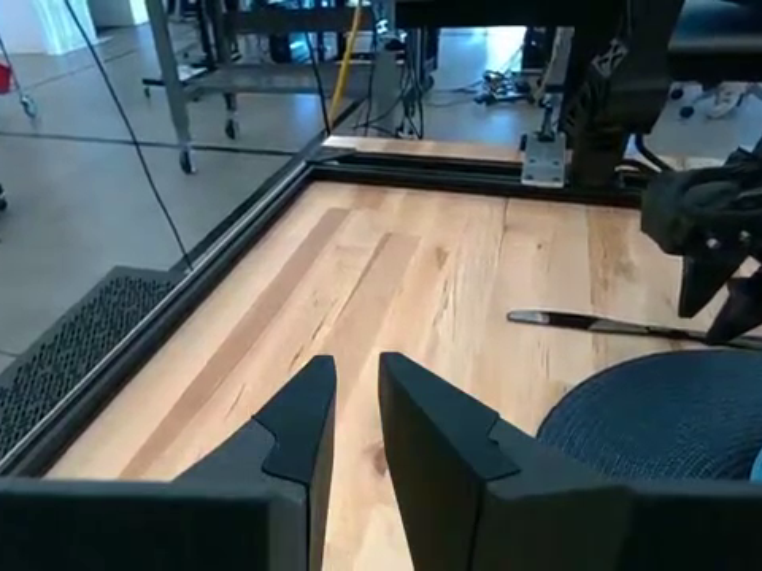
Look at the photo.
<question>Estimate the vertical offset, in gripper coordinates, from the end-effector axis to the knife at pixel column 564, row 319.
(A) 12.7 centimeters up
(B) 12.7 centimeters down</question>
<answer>(B) 12.7 centimeters down</answer>
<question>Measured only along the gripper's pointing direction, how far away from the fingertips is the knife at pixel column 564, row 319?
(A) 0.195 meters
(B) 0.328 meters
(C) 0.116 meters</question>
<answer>(B) 0.328 meters</answer>
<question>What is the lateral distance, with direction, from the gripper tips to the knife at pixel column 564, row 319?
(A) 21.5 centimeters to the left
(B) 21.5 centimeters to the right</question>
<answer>(B) 21.5 centimeters to the right</answer>
